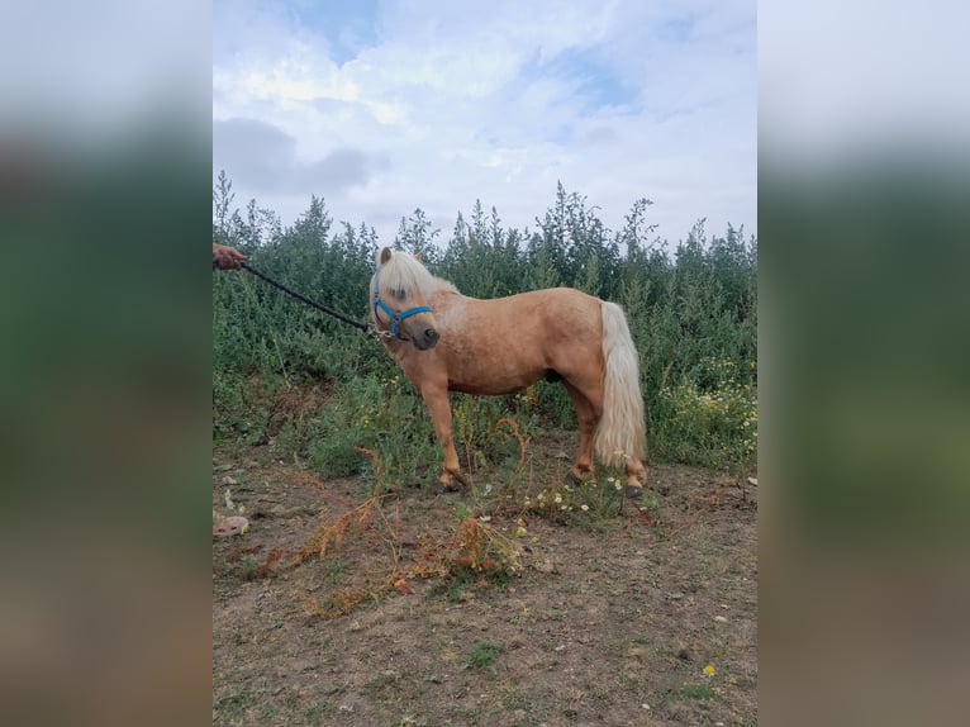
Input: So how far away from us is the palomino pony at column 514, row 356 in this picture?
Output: 250.2 centimeters
